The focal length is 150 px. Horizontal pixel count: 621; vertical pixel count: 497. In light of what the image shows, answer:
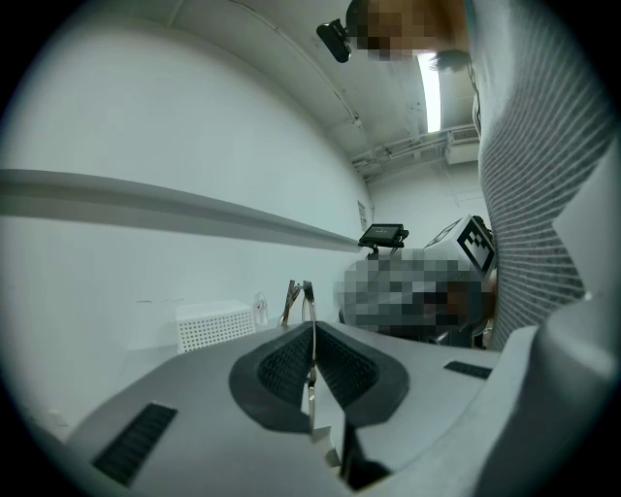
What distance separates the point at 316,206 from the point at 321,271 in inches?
27.08

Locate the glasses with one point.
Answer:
(308, 294)

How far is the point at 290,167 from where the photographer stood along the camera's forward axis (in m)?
1.183

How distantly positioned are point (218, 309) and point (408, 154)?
3594 mm

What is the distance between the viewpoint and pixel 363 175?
3150 mm

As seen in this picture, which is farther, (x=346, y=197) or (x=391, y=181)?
(x=391, y=181)

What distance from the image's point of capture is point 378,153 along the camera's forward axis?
2.415 meters

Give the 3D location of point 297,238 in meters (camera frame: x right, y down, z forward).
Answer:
(-0.129, -0.092, 1.333)

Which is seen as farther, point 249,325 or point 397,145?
point 397,145

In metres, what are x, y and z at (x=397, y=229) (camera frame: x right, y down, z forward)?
(0.249, -0.055, 0.388)

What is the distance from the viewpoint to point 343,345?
7.6 cm

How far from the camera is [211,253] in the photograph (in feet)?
2.454

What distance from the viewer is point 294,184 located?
3.919 ft

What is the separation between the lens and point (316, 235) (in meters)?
1.570

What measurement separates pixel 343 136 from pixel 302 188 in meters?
1.657

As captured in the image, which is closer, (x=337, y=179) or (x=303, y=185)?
(x=303, y=185)

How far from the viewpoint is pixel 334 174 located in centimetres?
191.1

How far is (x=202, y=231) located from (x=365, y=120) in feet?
8.461
